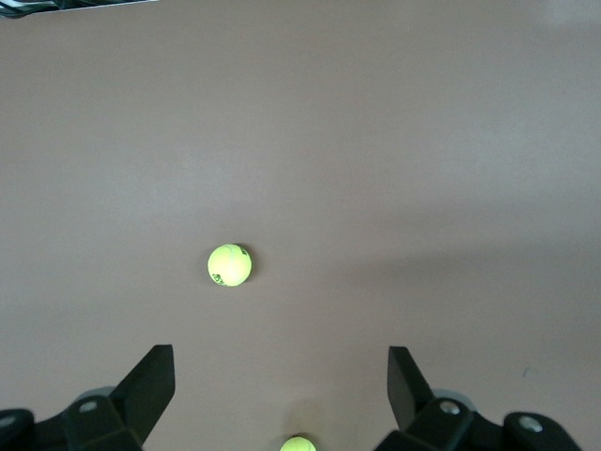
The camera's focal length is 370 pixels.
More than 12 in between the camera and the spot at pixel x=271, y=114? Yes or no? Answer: yes
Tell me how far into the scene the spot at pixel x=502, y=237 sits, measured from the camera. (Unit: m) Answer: 0.611 m
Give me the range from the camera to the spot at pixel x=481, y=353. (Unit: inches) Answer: 24.8 in
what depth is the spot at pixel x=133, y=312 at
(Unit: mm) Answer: 630 mm
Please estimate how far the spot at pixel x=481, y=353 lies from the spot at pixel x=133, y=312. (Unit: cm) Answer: 60.9 cm
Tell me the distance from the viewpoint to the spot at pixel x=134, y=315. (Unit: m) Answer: 0.630 m
